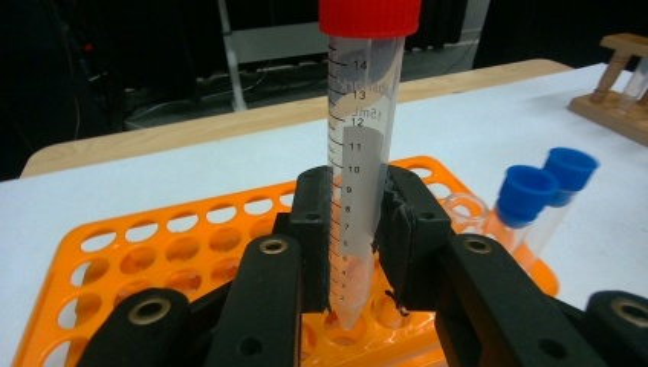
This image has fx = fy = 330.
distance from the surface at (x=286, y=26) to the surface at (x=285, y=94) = 0.38m
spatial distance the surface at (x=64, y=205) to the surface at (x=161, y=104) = 1.71m
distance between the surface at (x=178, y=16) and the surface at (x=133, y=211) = 1.33m
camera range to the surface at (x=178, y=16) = 1.32m
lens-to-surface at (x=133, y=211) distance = 0.27m
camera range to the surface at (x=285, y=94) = 1.87m
